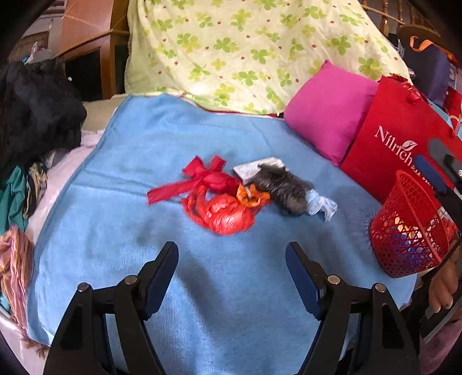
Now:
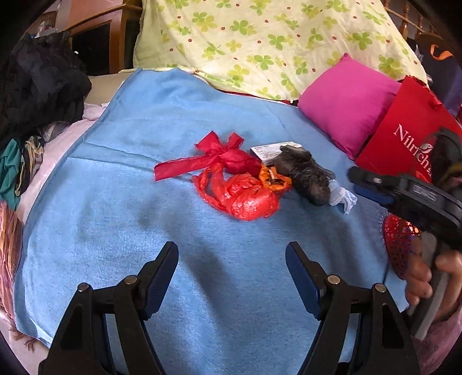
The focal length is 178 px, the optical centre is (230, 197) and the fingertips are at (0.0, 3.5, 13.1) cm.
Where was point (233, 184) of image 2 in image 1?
[214, 204]
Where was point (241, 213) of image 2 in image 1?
[220, 229]
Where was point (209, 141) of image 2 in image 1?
[194, 166]
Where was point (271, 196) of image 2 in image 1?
[245, 213]
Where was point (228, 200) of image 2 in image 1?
[210, 218]
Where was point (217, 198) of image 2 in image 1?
[201, 217]
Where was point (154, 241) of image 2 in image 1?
[150, 255]
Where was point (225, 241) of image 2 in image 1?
[210, 254]
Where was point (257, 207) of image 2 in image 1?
[234, 223]
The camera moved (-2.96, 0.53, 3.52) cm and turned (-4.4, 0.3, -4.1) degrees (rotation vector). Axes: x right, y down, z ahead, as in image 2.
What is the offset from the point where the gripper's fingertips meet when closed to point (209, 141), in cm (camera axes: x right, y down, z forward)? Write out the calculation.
Same point in image 1: (194, 166)
Lens distortion: small
With the camera's turn undone = (194, 166) rotated by (4.4, -0.3, 4.1) degrees = (195, 149)
Disparity in x = 195 − 209 = -14 px
Pixels from centre = 195 − 230 = -35 px
Depth = (focal length × move right − pixels from centre × move ahead) ÷ disparity = (178 × (-2.96) − (-35) × 3.52) ÷ (-14) = (-526.88 − (-123.2)) ÷ (-14) = -403.68 ÷ (-14) = 28.8 cm
Right of the camera ≈ -3.6 cm
Down from the camera ≈ -9.5 cm
Offset = (right, down, depth) − fingertips = (-3.6, -9.5, 28.8) − (0.0, 3.5, 13.1) = (-3.6, -13.0, 15.7) cm
If I closed now, would that point be between the fingertips? no
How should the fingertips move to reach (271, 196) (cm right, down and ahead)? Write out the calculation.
Same point in image 1: (245, 213)
Lens distortion: small
With the camera's turn undone = (245, 213) rotated by (4.4, -0.3, 4.1) degrees = (243, 200)
Disparity in x = 243 − 271 = -28 px
Pixels from centre = 243 − 230 = 13 px
Depth = (focal length × move right − pixels from centre × move ahead) ÷ disparity = (178 × (-2.96) − 13 × 3.52) ÷ (-28) = (-526.88 − 45.76) ÷ (-28) = -572.64 ÷ (-28) = 20.5 cm
Right of the camera = (x − centre x) × depth ÷ focal length = (271 − 230) × 20.5 ÷ 178 = 4.7 cm
Down from the camera = (y − centre y) × depth ÷ focal length = (196 − 197) × 20.5 ÷ 178 = -0.1 cm
Offset = (right, down, depth) − fingertips = (4.7, -0.1, 20.5) − (0.0, 3.5, 13.1) = (4.7, -3.6, 7.4) cm
If I closed now, would that point be between the fingertips? no
